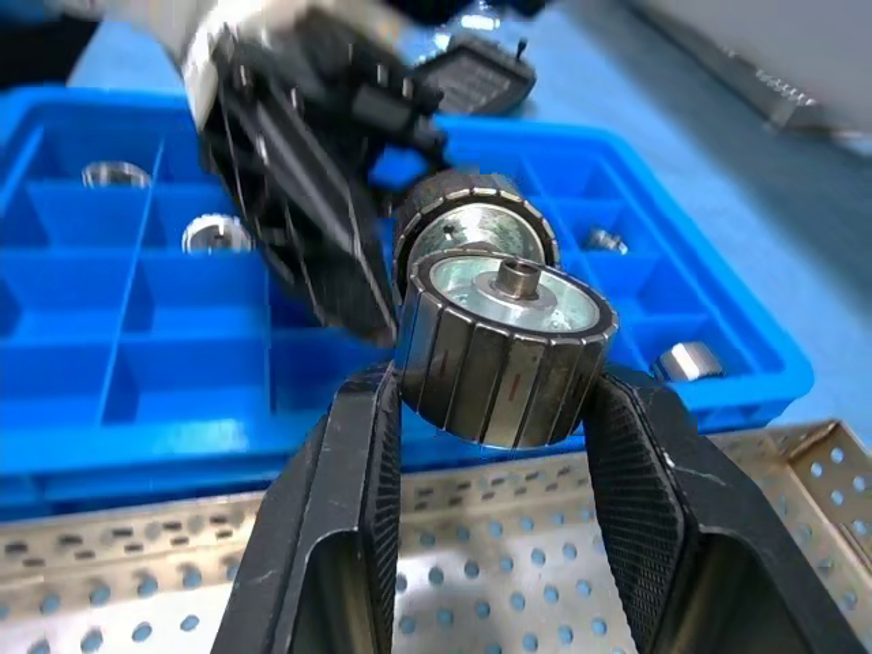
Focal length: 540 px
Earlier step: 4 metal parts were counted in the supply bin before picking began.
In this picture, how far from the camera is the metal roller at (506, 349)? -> 7.9 cm
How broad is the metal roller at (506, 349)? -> 3.1 cm
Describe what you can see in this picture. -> Two black gripper fingers hold a ridged metal part above a perforated metal tray, with another black gripper, a similar part and a blue compartmented bin holding a few metal parts behind it.
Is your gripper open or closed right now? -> It is closed around a metal part.
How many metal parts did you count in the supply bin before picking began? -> 4 metal parts
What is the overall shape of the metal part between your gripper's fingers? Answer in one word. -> Cylindrical
